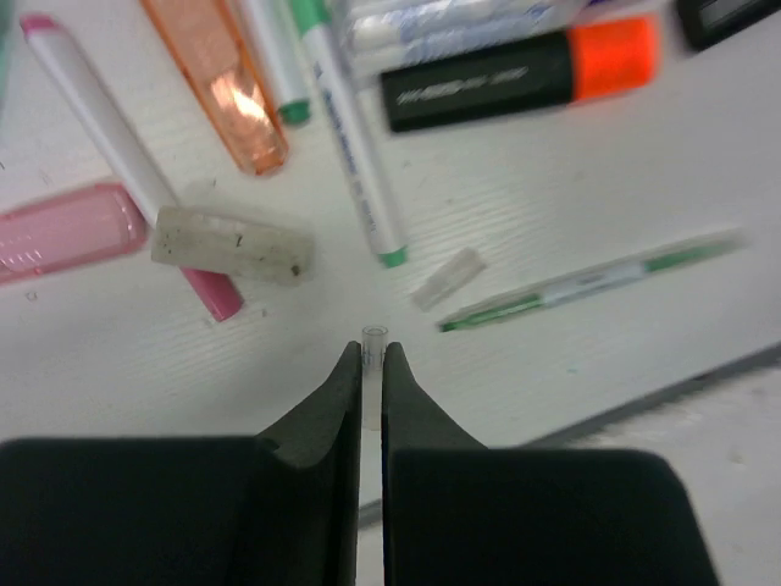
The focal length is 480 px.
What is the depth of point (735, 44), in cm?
19.6
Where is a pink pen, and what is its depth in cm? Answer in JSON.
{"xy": [55, 49], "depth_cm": 16.1}
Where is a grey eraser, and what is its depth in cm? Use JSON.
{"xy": [199, 241], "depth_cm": 17.0}
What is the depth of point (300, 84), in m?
0.174
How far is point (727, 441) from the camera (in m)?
0.240
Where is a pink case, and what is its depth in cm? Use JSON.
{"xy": [90, 225], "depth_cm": 17.1}
